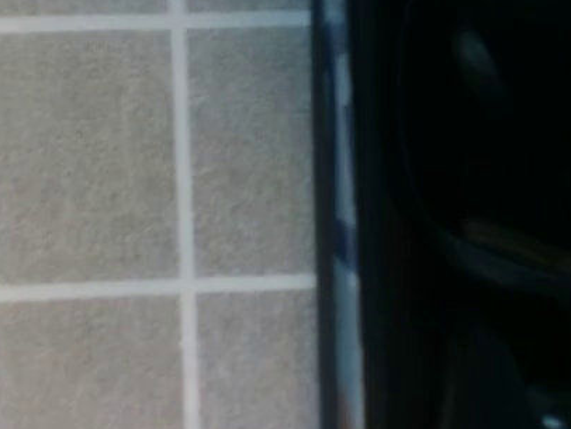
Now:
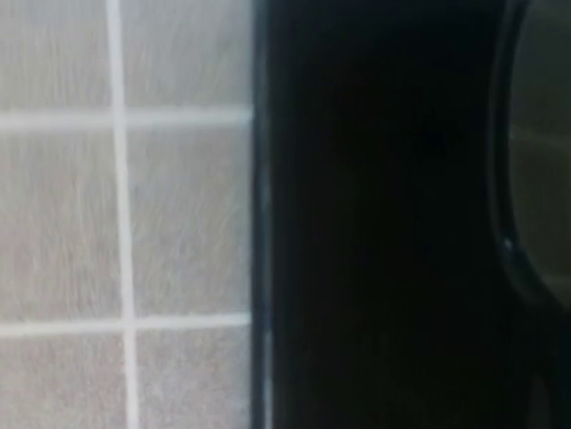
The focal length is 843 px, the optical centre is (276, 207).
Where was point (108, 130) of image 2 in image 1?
[164, 35]
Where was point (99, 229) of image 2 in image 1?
[150, 163]
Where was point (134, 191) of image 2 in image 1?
[195, 115]
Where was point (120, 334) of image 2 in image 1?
[176, 298]
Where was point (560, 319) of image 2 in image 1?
on the gripper
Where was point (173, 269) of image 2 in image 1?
[244, 215]
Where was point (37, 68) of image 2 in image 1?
out of view
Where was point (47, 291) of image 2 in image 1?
[82, 243]
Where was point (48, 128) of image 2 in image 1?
[87, 31]
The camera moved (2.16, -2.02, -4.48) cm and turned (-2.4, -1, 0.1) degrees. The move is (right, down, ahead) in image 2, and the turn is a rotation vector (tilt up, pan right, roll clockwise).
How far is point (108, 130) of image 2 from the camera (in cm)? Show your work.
Same point in image 1: (164, 35)
Lens distortion: small
With the camera's turn undone = (164, 35) rotated by (2.4, 1, -0.1) degrees = (178, -2)
Disparity in y = -2 - 130 = -132 px
Pixels from centre = -2 - 207 = -209 px
Depth = (focal length * move down - pixels from centre * move ahead) / disparity = (843 * (-2.02) - (-209) * (-4.48)) / (-132) = (-1702.86 - 936.32) / (-132) = -2639.18 / (-132) = 20.0 cm
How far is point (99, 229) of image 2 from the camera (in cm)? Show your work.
Same point in image 1: (150, 163)
Lens distortion: small
With the camera's turn undone = (150, 163) rotated by (2.4, 1, -0.1) degrees = (165, 128)
Disparity in y = 128 - 229 = -101 px
Pixels from centre = 128 - 207 = -79 px
Depth = (focal length * move down - pixels from centre * move ahead) / disparity = (843 * (-2.02) - (-79) * (-4.48)) / (-101) = (-1702.86 - 353.92) / (-101) = -2056.78 / (-101) = 20.4 cm
